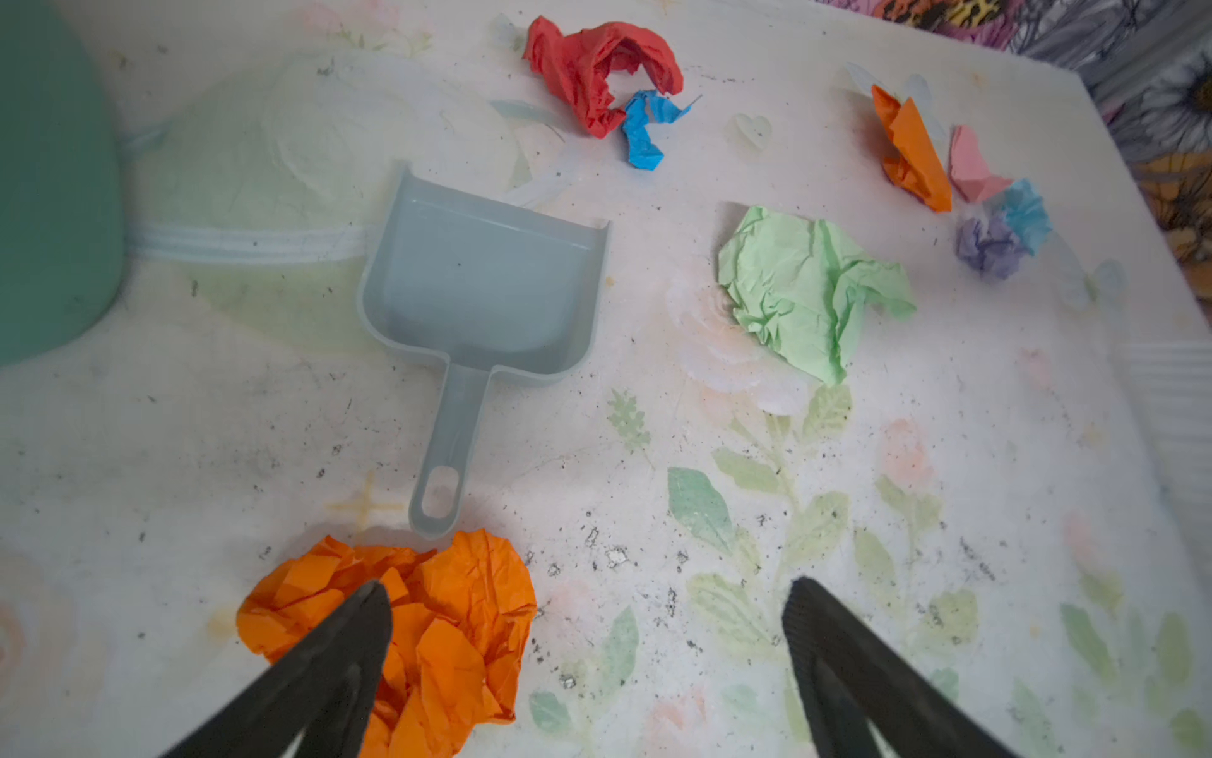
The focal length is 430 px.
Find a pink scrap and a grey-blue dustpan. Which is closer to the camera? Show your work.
Pink scrap: at (971, 166), depth ≈ 40.7 cm
Grey-blue dustpan: at (481, 290), depth ≈ 24.8 cm
Depths: 24.8 < 40.7
Closer: grey-blue dustpan
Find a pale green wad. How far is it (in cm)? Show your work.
Location: (800, 281)
Endpoints: (732, 235), (861, 326)
Apparent span = sqrt((861 - 732)^2 + (326 - 235)^2) = 158 px
Actual span ≈ 11.0 cm
Depth = focal length * actual span / apparent span = 430 * 11.0 / 158 = 29.9 cm
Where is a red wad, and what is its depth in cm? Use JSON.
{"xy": [591, 66], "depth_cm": 25.6}
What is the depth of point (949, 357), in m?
0.329
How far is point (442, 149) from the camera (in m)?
0.268
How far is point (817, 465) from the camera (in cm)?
27.0
